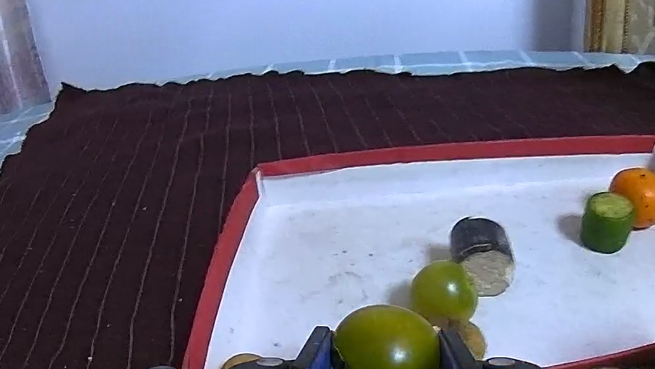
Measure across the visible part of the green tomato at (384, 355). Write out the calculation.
True size ≈ 2.7 cm
Opposite edges: (345, 364), (438, 344)
Size in the image = √((438 − 345)² + (364 − 344)²) = 95 px
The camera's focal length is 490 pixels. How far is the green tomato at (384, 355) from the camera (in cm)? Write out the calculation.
Distance from the camera = focal length × true size ÷ size in the image = 490 × 2.7 ÷ 95 = 13.9 cm
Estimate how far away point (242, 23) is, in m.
0.889
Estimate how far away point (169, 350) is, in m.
0.240
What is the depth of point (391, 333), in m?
0.134
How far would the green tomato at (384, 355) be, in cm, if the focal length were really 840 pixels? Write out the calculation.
Distance from the camera = focal length × true size ÷ size in the image = 840 × 2.7 ÷ 95 = 23.9 cm
